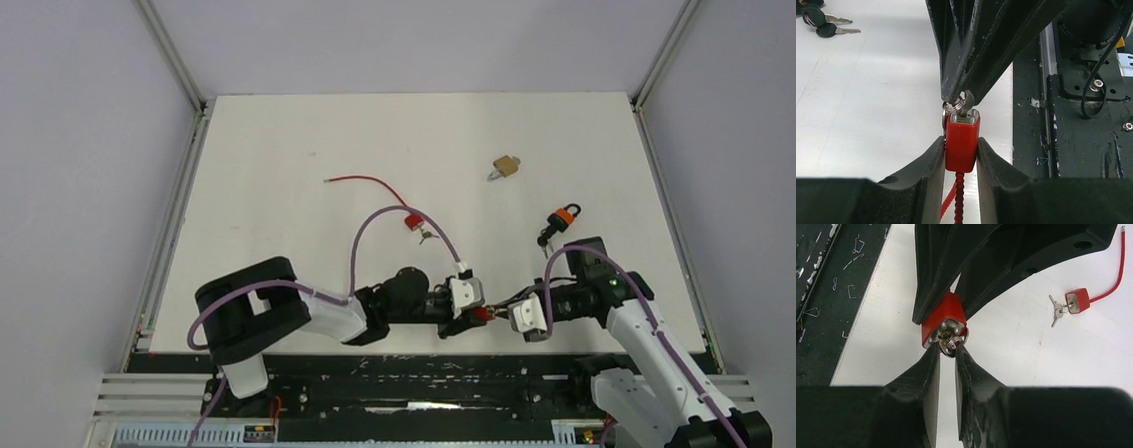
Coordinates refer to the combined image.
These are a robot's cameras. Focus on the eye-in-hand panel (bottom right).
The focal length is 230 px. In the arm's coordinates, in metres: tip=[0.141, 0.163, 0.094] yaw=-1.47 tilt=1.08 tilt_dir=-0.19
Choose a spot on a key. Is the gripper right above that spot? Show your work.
Key: pixel (952, 342)
Where the gripper would land: (947, 349)
Error right in the image ≈ 0.000 m
Error up in the image ≈ 0.005 m
Image right, in the arm's axes = (cos(yaw), sin(yaw)) = (cos(-1.47), sin(-1.47)) = (0.101, -0.995)
Image up, in the arm's axes = (-sin(yaw), cos(yaw)) = (0.995, 0.101)
Move = error right * image right + error up * image up = 0.000 * (0.101, -0.995) + 0.005 * (0.995, 0.101) = (0.005, 0.001) m
Target = tip + move = (0.141, 0.163) + (0.005, 0.001) = (0.146, 0.164) m
Length of the move = sqrt(0.005^2 + 0.001^2) = 0.005 m
Lined up (within 0.02 m)? 0.005 < 0.02, so yes
